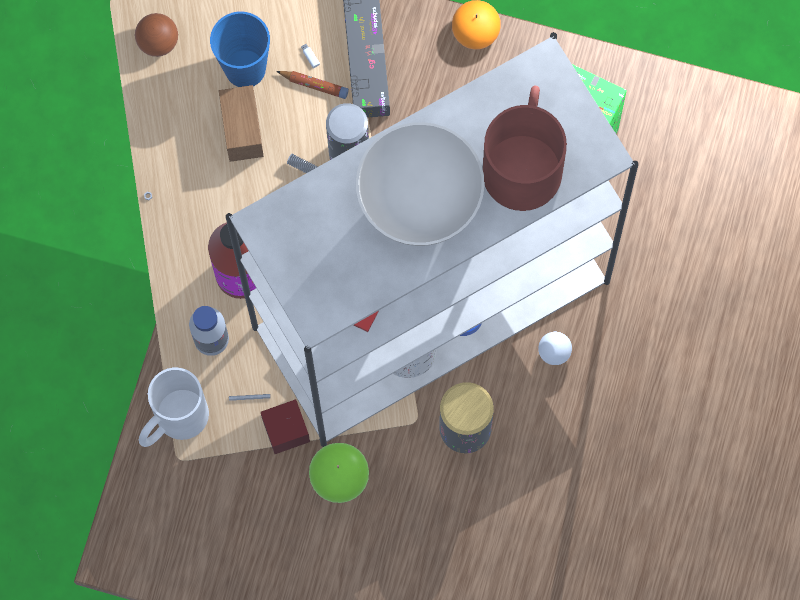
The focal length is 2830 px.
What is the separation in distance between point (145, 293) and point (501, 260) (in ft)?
4.070

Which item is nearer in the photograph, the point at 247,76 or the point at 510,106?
the point at 510,106

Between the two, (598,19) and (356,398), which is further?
(598,19)

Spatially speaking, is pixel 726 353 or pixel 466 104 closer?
pixel 466 104

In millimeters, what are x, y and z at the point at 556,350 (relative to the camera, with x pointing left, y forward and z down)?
(-198, 3578, 64)

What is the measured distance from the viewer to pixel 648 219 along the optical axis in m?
3.664

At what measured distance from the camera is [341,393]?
3428mm

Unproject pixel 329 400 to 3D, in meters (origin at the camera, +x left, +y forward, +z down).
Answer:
(0.085, 3.426, 0.122)

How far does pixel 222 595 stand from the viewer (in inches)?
139.52

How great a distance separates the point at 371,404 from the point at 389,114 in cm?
38.9

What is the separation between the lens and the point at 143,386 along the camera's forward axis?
3.613m

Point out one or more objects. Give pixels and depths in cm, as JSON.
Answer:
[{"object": "marker", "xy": [315, 83], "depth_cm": 369.6}, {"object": "bottle", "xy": [208, 330], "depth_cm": 352.4}]

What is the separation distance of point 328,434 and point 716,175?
609 millimetres

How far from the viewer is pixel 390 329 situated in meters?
3.276

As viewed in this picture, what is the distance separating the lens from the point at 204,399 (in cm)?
353.0

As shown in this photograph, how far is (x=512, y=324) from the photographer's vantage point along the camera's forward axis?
3619 millimetres

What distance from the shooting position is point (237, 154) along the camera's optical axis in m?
3.660

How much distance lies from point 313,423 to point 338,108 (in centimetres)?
40.0
